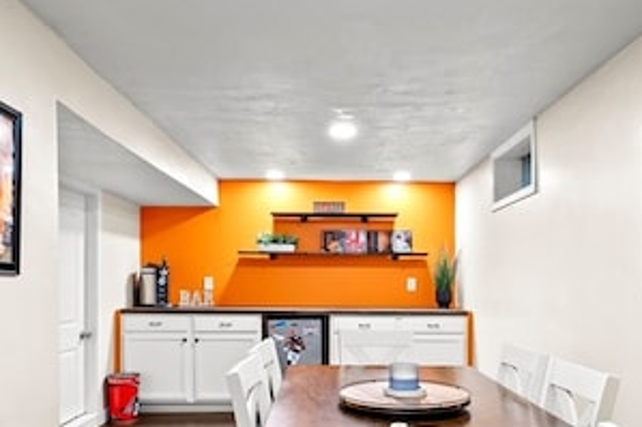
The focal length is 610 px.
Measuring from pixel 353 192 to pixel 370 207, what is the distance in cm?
22

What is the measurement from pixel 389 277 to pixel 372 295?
0.76 ft

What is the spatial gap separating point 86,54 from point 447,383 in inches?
81.0

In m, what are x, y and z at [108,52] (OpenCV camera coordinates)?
(-0.89, -0.66, 2.71)

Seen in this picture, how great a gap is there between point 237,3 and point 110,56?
0.80 meters

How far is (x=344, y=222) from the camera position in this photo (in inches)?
229

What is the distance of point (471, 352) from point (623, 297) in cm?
274

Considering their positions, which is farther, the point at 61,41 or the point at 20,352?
the point at 61,41

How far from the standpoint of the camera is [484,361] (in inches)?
186

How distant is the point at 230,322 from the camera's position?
5.16 m

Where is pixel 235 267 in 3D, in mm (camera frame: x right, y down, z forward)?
(-803, 531, 5782)

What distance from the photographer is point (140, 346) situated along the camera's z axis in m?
5.12

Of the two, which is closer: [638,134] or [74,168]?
[638,134]

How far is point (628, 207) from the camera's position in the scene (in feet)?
8.18

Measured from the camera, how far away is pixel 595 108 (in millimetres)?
2866

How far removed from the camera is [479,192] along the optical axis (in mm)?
4907

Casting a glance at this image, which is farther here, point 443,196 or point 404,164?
point 443,196

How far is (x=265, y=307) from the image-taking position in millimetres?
5383

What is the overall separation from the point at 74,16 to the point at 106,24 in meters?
0.11

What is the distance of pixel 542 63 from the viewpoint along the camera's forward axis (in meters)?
2.81

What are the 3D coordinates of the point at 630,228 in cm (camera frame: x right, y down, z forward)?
(126, 7, 246)

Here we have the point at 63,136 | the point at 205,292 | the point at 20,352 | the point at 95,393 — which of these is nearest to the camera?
the point at 20,352

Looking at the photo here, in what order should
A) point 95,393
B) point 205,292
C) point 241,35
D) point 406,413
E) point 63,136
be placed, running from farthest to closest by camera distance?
point 205,292
point 95,393
point 63,136
point 241,35
point 406,413
